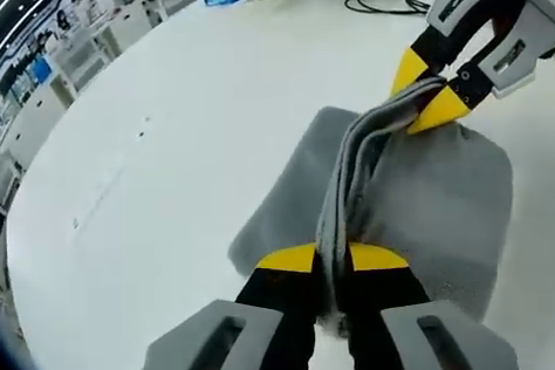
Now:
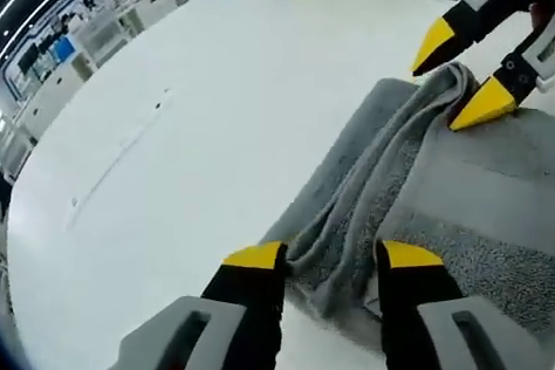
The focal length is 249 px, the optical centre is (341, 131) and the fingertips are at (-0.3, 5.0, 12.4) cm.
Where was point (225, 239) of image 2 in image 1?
[208, 248]
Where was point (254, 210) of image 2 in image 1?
[228, 221]
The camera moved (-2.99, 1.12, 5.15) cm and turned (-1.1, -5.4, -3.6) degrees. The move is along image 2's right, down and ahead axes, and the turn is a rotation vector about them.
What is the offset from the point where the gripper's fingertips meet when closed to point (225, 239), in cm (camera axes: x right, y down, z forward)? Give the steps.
Match in image 1: (208, 248)
Lens distortion: too large to triangulate
Estimated depth ≈ 15.2 cm
Right of the camera ≈ -8.3 cm
Down from the camera ≈ 7.7 cm
From the fingertips = (right, down, depth) - fingertips = (-8.3, 7.7, 15.2) - (-0.3, 5.0, 12.4) = (-8.0, 2.7, 2.8) cm
Would closing now pinch that exact spot? no
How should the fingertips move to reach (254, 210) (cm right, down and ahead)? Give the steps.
Match in image 1: (228, 221)
Lens distortion: too large to triangulate
Estimated depth ≈ 16.6 cm
Right of the camera ≈ -6.3 cm
Down from the camera ≈ 5.7 cm
From the fingertips = (right, down, depth) - fingertips = (-6.3, 5.7, 16.6) - (-0.3, 5.0, 12.4) = (-6.0, 0.7, 4.2) cm
Would closing now pinch that exact spot? no
